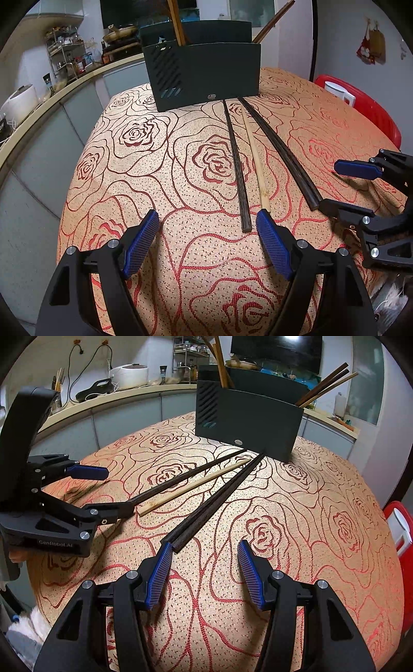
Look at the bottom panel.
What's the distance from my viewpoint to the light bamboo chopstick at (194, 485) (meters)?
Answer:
Around 0.189 meters.
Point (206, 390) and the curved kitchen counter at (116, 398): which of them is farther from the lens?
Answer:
It's the curved kitchen counter at (116, 398).
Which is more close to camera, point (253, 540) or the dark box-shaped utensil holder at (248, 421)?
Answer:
point (253, 540)
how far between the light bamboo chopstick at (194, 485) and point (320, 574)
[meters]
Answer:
It's about 0.172 meters.
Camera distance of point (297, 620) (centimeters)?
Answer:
About 8.4 centimeters from the camera.
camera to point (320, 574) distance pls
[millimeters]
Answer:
113 millimeters.
